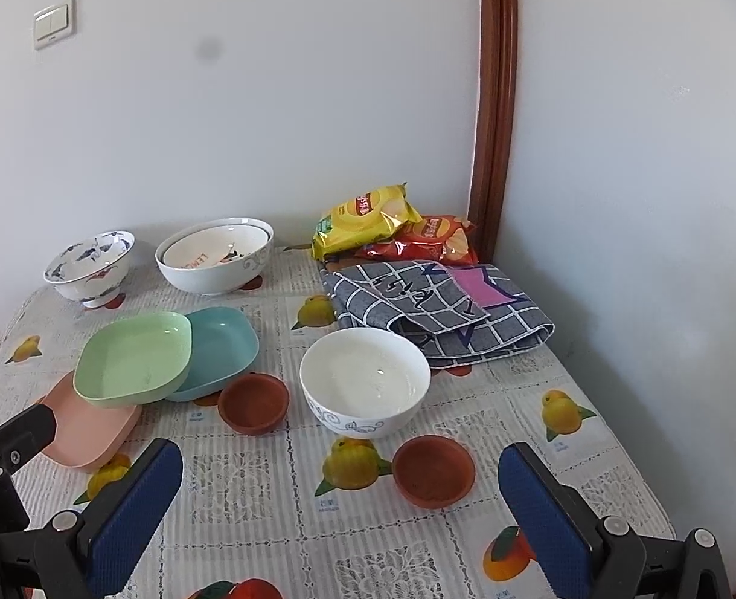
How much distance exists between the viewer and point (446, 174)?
2.412ft

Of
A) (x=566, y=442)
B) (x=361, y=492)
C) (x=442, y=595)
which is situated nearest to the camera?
(x=442, y=595)

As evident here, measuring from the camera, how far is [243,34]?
49.1 cm

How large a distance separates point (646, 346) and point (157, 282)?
2.590 ft

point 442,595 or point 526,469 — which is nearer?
point 526,469

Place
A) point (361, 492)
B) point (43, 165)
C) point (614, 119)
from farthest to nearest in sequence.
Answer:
point (43, 165) → point (614, 119) → point (361, 492)

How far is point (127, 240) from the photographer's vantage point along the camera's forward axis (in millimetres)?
558

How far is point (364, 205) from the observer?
23.84 inches

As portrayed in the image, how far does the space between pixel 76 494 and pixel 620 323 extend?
72.6cm

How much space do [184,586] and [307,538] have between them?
0.371 ft

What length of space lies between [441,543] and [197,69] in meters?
0.736

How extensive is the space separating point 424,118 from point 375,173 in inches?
5.88

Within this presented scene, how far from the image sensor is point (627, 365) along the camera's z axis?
1.504 ft

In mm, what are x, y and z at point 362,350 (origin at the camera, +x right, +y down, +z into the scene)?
(-6, 54, 390)

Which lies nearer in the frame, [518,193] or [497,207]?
[518,193]

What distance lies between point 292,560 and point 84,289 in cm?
49.6

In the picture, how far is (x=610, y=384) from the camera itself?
0.493m

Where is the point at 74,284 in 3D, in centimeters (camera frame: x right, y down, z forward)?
(-44.4, -3.6, 43.9)

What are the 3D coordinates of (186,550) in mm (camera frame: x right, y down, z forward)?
(-148, 205, 228)

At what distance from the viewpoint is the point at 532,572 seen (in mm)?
227

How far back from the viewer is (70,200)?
0.527m

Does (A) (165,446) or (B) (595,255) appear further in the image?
(B) (595,255)

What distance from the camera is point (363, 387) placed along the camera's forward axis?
1.250 feet
